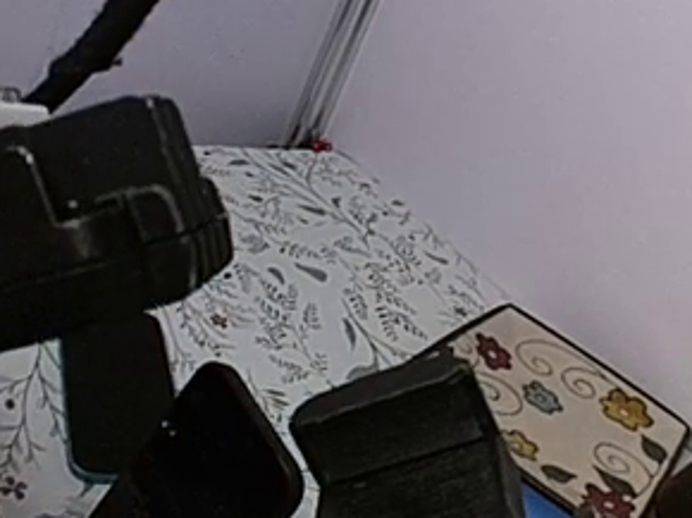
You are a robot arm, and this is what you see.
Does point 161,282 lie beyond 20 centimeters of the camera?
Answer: no
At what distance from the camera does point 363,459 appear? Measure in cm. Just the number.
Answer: 10.5
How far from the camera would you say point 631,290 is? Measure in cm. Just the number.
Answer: 71.4
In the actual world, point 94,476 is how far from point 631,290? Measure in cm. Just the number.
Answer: 50.1
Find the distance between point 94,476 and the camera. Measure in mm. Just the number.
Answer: 420
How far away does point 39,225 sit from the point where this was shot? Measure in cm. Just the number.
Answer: 8.0
